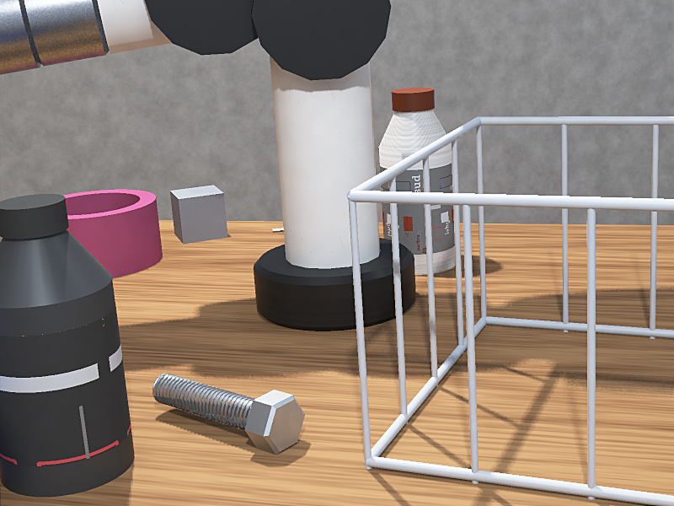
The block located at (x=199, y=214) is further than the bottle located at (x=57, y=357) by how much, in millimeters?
428
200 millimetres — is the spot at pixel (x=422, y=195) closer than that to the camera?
no
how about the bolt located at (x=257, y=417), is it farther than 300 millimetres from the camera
yes
